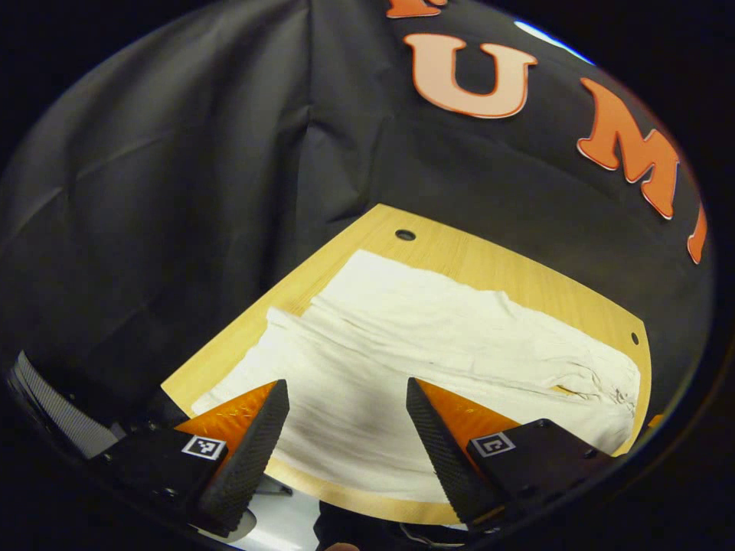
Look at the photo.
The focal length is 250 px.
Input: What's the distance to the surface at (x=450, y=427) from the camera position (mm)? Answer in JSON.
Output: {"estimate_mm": 85}
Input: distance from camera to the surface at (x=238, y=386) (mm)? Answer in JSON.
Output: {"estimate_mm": 271}
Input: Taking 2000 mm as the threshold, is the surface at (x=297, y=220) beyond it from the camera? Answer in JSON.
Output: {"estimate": false}
